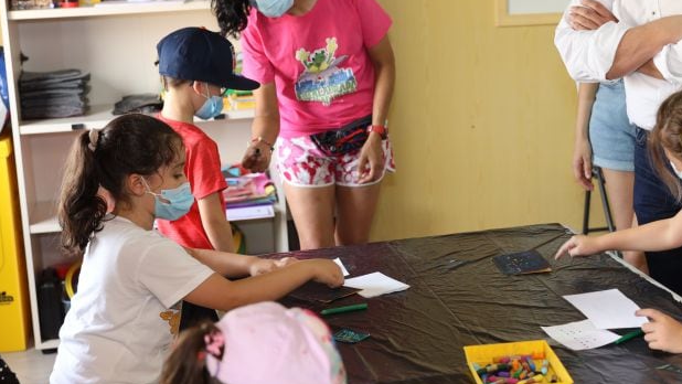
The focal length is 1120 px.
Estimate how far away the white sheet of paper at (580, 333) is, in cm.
214.1
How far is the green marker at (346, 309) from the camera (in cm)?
239.1
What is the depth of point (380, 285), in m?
2.561
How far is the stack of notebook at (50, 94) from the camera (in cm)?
410.9
